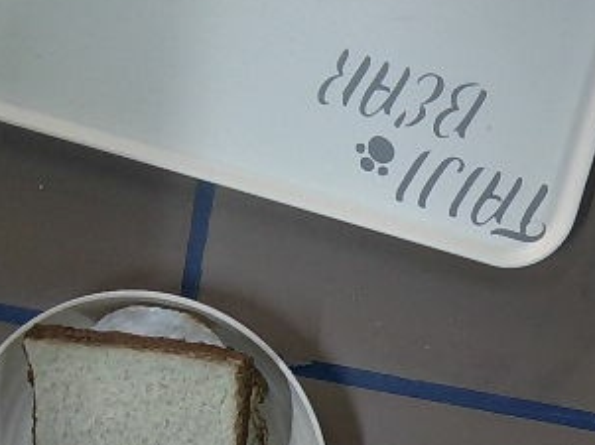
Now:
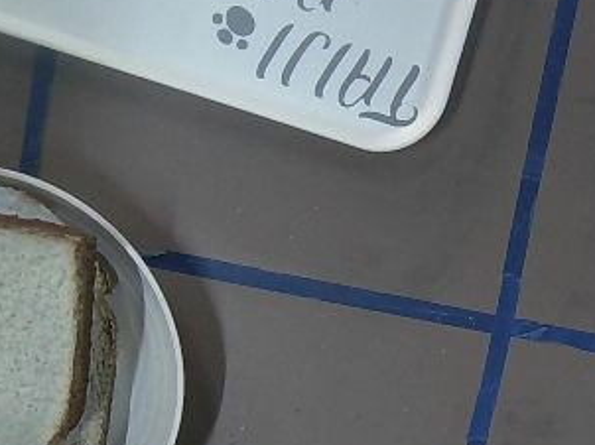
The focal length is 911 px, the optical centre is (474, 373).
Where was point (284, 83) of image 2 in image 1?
[421, 205]
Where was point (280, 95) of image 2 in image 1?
[417, 217]
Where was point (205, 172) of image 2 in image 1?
[348, 288]
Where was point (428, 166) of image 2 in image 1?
[556, 278]
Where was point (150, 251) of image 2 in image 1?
[297, 361]
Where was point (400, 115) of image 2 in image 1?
[529, 231]
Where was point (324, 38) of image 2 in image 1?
[458, 162]
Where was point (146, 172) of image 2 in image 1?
[294, 289]
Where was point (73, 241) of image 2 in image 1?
[235, 363]
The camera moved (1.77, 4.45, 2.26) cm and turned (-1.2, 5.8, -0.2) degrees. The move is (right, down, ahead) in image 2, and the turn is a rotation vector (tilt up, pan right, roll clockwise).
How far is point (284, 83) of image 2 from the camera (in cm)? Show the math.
In image 1: (421, 205)
Lens distortion: small
Without the rotation = (421, 205) rotated by (1.2, -5.8, 0.2) degrees = (328, 183)
Parallax in y = 183 - 83 = 100 px
Pixels from centre = 183 - 373 = -190 px
Depth = (focal length × move down - pixels from centre × move ahead) / parallax = (911 × 4.45 - (-190) × 2.26) / 100 = (4053.95 - (-429.4)) / 100 = 4483.35 / 100 = 44.8 cm
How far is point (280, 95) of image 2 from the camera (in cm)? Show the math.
In image 1: (417, 217)
Lens distortion: small
Without the rotation = (417, 217) rotated by (1.2, -5.8, 0.2) degrees = (324, 195)
Parallax in y = 195 - 95 = 100 px
Pixels from centre = 195 - 373 = -178 px
Depth = (focal length × move down - pixels from centre × move ahead) / parallax = (911 × 4.45 - (-178) × 2.26) / 100 = (4053.95 - (-402.28)) / 100 = 4456.23 / 100 = 44.6 cm
